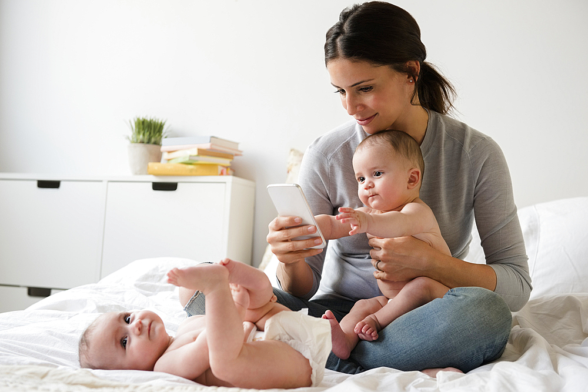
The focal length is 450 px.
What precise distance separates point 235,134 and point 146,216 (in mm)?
616

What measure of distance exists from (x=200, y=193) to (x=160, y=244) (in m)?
0.31

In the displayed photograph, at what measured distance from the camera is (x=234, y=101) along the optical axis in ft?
7.73

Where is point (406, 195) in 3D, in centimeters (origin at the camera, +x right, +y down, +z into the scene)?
(26, 0, 103)

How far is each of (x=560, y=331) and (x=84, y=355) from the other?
1069 millimetres

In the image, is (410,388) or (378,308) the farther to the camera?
(378,308)

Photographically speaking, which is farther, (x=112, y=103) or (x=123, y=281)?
(x=112, y=103)

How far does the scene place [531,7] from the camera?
6.37 feet

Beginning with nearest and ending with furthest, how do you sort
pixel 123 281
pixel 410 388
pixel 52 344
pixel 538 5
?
pixel 410 388 < pixel 52 344 < pixel 123 281 < pixel 538 5

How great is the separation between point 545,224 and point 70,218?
6.79 ft

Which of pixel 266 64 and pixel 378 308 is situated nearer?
pixel 378 308

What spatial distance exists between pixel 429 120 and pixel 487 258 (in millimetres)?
378

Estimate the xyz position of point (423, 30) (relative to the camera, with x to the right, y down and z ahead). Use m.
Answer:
(0.59, -0.76, 2.07)

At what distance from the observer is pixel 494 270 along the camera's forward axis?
3.38 feet

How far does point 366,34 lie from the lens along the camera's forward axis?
38.7 inches

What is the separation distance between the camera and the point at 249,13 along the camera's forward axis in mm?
2338

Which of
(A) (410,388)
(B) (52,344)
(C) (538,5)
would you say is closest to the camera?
(A) (410,388)

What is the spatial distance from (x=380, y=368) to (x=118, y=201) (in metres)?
1.69

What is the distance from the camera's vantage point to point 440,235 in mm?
1042

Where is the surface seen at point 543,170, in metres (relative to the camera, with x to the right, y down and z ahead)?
(1.04, -0.11, 1.89)

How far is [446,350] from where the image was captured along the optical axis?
840 millimetres

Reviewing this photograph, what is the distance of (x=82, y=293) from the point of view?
1307 millimetres

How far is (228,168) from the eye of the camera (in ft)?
7.27
